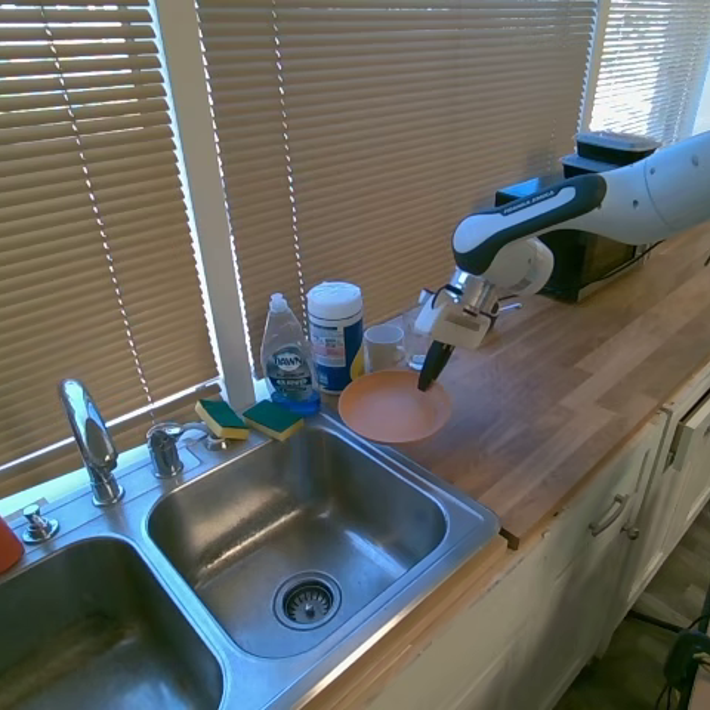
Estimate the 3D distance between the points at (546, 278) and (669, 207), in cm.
24.4
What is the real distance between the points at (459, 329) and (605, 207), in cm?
35.7
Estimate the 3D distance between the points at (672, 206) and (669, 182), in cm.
3.0
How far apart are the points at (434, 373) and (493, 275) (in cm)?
23.5
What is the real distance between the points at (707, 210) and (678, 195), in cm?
4.1
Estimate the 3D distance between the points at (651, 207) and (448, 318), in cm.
37.8
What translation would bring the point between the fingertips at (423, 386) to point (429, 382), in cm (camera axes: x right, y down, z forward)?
1.0, -0.9, -1.4
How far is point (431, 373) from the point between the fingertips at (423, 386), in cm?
3.5
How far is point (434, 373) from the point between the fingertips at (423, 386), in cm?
3.5
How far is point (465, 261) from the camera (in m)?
0.92
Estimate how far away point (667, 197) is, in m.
0.74
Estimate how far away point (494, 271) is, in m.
0.93
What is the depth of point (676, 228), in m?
0.77
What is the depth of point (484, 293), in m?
1.04
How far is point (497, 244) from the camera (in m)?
0.88
